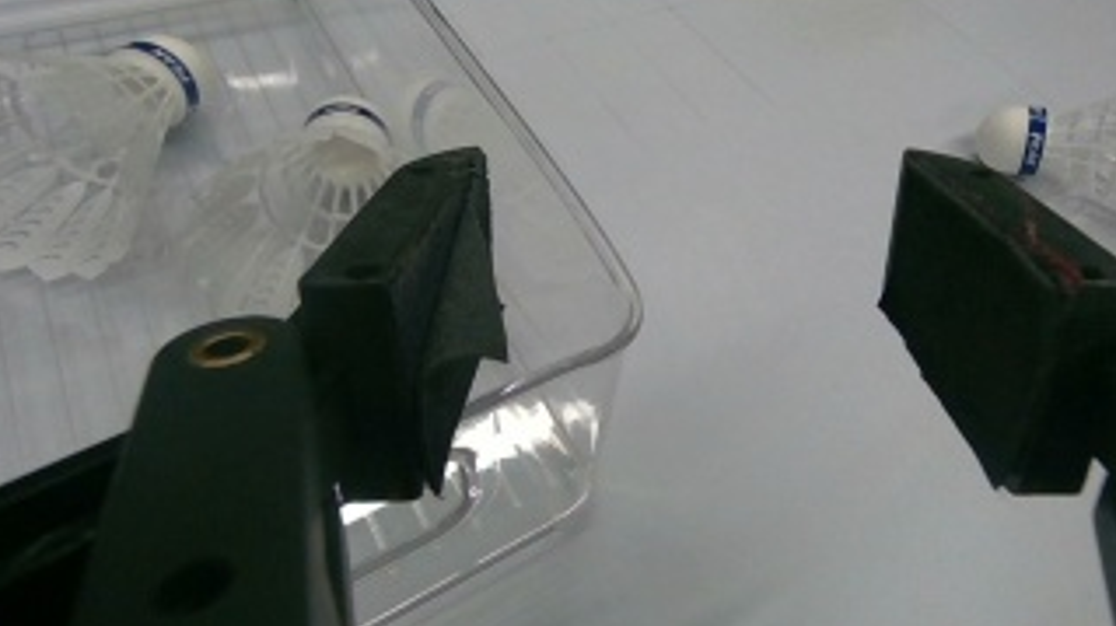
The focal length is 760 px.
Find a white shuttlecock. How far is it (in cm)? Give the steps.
Location: (40, 127)
Edges: (62, 56), (75, 276)
Size in pixels = sqrt((75 - 62)^2 + (276 - 56)^2) = 220 px
Actual size ≈ 5.8 cm
Depth = focal length * actual size / size in pixels = 760 * 5.8 / 220 = 20.0 cm
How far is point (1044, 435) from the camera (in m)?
0.08
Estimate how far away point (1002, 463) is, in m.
0.09
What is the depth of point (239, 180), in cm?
21.7
